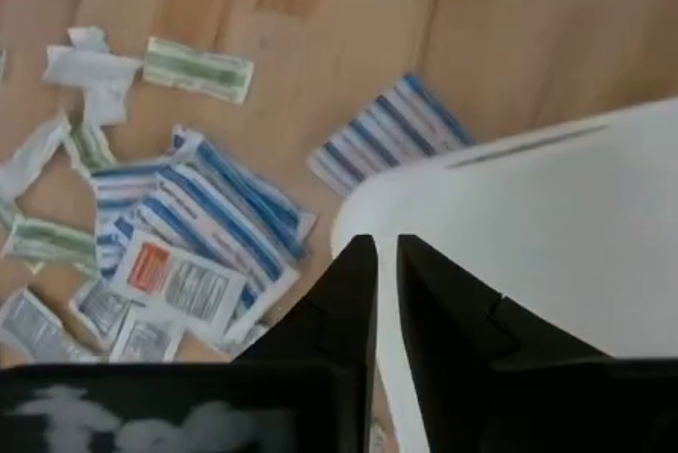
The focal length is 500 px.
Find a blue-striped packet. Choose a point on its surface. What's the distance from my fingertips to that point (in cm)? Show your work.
Where the fingertips would meet: at (395, 263), depth ≈ 10.9 cm
Blue-striped packet: at (406, 129), depth ≈ 23.1 cm
Ahead = object depth − fingertip depth = 23.1 − 10.9 = 12.2 cm
Right of the fingertips ≈ 1.7 cm
Down from the fingertips ≈ -4.2 cm
Total distance = √(ahead² + right² + down²) = √(12.2² + 1.7² + (-4.2)²) = 13.0 cm
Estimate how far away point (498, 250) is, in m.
0.210
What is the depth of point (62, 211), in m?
0.257
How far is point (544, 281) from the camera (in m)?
0.210
